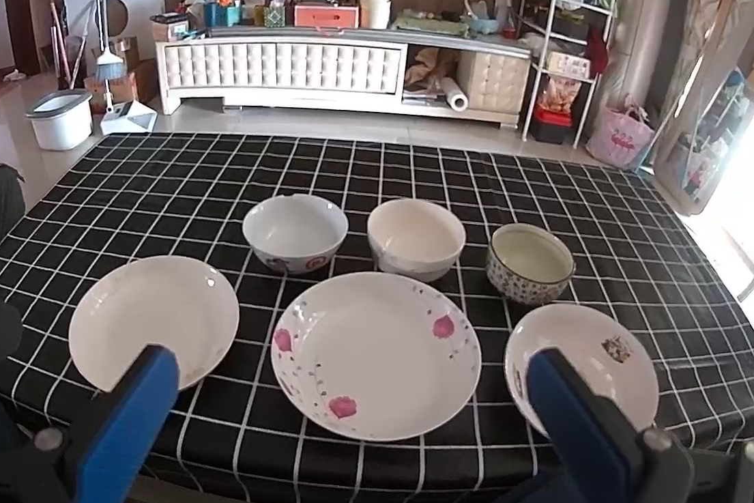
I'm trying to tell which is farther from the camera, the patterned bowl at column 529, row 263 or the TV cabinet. TV cabinet
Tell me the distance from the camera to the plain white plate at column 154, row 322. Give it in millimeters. 371
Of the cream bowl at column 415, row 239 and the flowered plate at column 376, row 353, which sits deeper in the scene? cream bowl
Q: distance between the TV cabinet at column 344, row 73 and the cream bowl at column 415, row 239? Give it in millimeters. 1382
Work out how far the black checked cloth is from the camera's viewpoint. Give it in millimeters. 586
